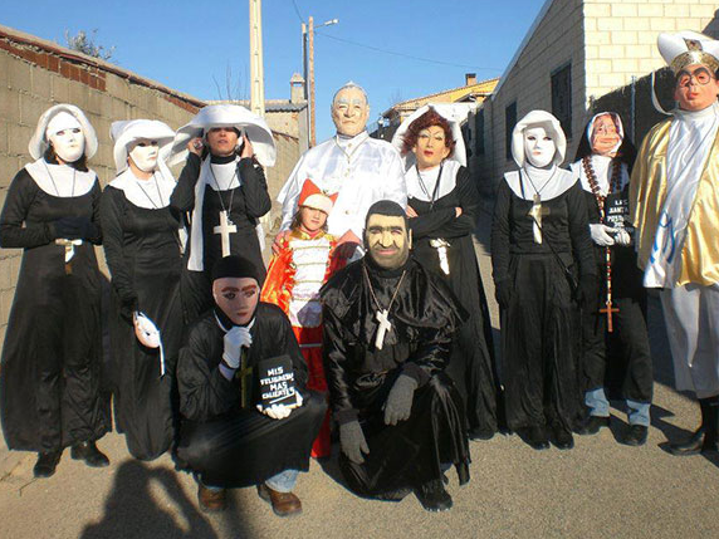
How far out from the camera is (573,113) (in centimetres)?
1283

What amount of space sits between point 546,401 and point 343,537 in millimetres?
1673

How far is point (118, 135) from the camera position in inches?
156

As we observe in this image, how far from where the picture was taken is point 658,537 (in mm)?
2835

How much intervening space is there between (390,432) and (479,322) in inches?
46.9

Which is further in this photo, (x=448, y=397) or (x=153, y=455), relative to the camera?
(x=153, y=455)

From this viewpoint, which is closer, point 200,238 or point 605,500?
point 605,500

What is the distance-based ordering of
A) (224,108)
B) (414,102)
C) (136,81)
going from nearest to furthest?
(224,108), (136,81), (414,102)

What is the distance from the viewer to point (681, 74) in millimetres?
3626

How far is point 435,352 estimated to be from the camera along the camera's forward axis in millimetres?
3404

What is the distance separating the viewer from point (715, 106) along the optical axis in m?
3.60

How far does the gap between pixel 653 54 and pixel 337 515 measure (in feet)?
39.3

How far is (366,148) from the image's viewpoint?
168 inches

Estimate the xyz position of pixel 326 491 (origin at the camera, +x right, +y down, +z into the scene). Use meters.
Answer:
(-0.17, 1.16, 3.43)

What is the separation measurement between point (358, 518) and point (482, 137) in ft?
65.6

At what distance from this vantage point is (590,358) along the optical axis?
414cm

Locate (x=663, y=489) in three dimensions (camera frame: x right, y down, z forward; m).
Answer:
(1.52, 1.10, 3.28)

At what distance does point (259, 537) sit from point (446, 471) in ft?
3.78

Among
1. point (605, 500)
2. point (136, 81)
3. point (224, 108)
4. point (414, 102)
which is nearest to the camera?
point (605, 500)

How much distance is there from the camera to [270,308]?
10.8ft

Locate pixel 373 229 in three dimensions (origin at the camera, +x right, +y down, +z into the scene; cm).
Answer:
(8, -21, 339)

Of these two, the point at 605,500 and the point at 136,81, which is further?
the point at 136,81

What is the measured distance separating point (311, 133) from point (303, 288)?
25351 mm
